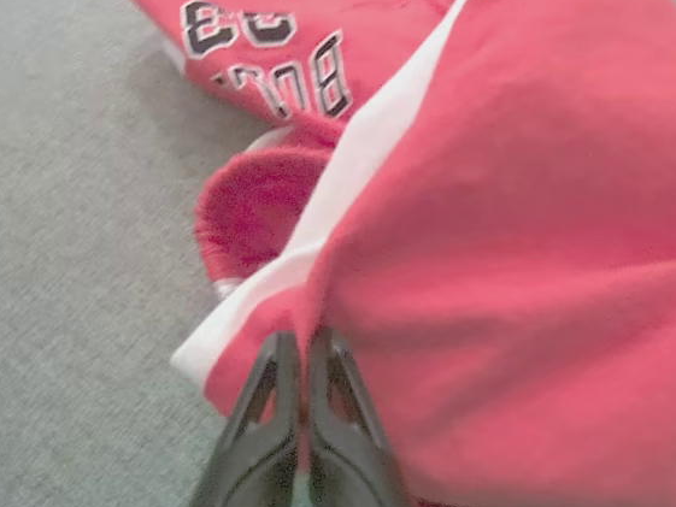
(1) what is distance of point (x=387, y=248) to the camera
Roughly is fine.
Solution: About 10 cm
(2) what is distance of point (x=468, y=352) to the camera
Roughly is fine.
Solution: About 10 cm
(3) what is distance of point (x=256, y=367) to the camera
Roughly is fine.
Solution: About 9 cm
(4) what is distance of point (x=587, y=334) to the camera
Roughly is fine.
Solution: About 9 cm
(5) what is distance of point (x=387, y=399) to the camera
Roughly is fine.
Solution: About 10 cm
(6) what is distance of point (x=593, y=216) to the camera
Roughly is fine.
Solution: About 10 cm
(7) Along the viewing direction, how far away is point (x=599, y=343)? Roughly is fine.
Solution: About 9 cm
